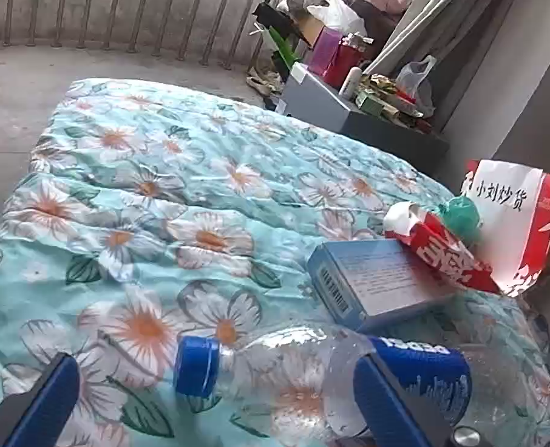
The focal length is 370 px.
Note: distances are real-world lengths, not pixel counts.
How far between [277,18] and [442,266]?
1.62m

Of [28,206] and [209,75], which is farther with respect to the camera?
[209,75]

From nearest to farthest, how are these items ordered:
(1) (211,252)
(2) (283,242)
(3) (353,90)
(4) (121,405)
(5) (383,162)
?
(4) (121,405), (1) (211,252), (2) (283,242), (5) (383,162), (3) (353,90)

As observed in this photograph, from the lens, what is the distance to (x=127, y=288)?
0.21m

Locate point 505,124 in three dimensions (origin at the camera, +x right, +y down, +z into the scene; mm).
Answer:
(913, -400, 1226)

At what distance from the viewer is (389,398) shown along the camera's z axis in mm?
90

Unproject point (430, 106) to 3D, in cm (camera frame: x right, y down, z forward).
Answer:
(65.0, -48.3, 139.3)

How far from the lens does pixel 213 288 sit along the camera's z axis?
0.811 feet

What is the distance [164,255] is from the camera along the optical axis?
0.819 feet

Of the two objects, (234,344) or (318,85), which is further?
(318,85)

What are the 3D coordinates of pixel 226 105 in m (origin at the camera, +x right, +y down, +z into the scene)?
(-0.063, -0.163, 0.494)

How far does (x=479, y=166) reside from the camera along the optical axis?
14.82 inches

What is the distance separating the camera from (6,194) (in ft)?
2.77

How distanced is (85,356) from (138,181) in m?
0.17

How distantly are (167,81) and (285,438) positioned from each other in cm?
188.1

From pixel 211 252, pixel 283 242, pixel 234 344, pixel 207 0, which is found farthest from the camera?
pixel 207 0

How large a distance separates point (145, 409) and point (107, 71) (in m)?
1.86

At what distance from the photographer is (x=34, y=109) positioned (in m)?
1.18

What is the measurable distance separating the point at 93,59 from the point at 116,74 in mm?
236

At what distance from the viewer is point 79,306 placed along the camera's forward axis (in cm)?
19.1

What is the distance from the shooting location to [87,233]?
0.765 feet

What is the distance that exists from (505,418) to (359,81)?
1.03m

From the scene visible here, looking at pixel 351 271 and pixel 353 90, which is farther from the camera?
pixel 353 90
